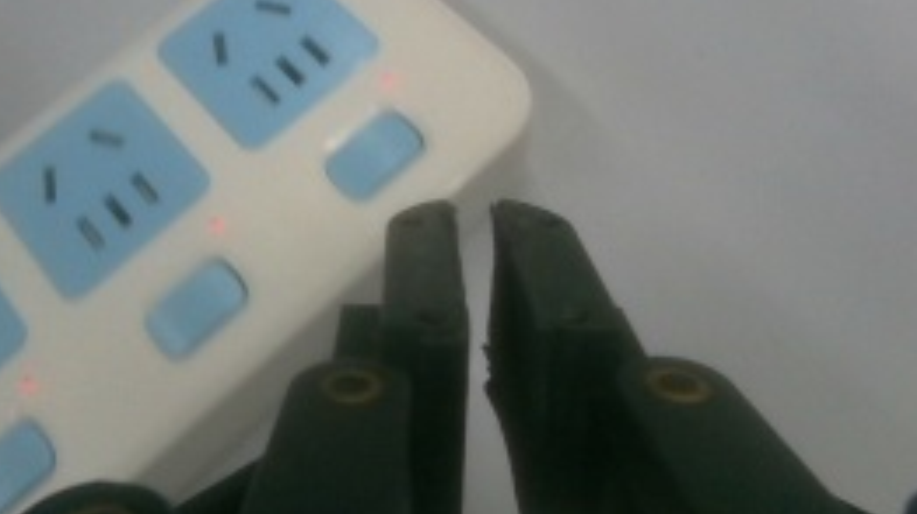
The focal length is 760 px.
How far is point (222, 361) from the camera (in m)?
0.131
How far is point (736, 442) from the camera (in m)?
0.062
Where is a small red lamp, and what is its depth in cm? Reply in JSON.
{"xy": [390, 75], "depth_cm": 14.8}
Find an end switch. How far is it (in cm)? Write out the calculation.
Position in the image: (372, 155)
Edges: (341, 190), (408, 123)
Apparent span = sqrt((408 - 341)^2 + (190 - 123)^2) = 95 px
Physical span: about 1.8 cm
Depth = focal length * physical span / apparent span = 760 * 1.8 / 95 = 14.4 cm
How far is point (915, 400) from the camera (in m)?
0.146
